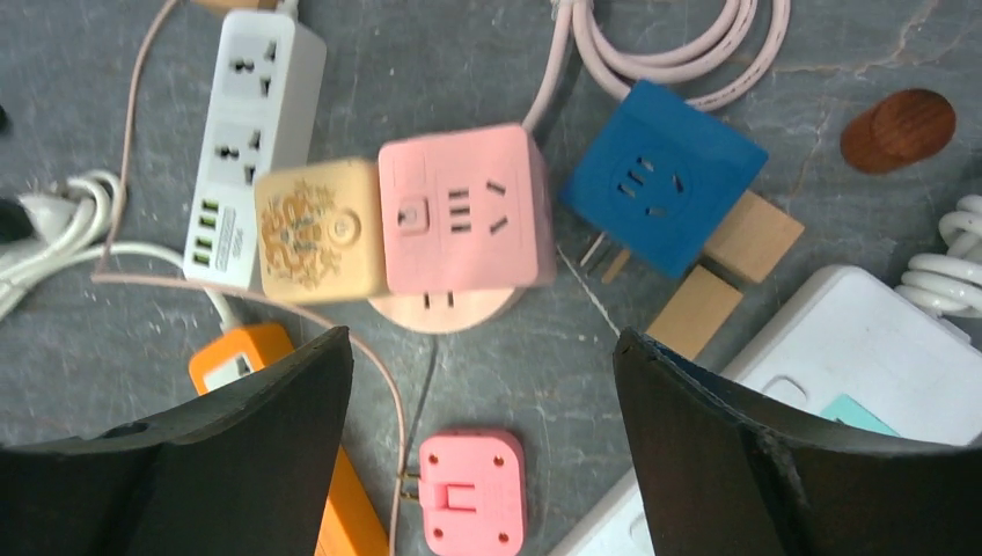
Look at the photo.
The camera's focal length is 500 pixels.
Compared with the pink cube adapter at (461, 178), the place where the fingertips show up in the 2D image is lower.
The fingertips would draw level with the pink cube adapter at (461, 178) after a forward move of 64 mm.
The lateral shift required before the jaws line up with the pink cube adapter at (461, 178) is 8 mm to the left.
